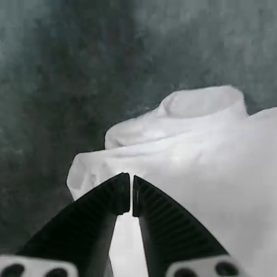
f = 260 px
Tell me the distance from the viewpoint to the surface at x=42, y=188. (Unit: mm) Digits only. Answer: 206
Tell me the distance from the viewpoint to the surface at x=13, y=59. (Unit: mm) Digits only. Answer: 182
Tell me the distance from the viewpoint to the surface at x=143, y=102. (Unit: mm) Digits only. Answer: 195
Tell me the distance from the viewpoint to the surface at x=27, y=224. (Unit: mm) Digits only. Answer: 213
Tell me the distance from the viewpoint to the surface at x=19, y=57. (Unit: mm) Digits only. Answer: 182
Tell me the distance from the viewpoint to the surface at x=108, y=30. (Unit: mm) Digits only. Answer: 181
